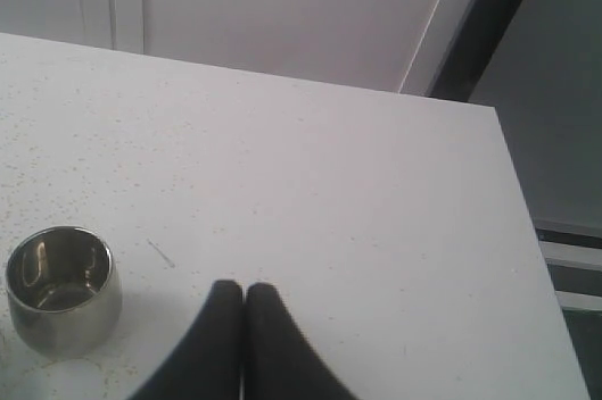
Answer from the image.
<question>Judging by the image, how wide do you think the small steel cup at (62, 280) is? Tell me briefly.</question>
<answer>That'd be about 2.8 in.</answer>
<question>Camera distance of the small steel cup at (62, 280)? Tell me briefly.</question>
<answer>Close to 16.4 in.</answer>
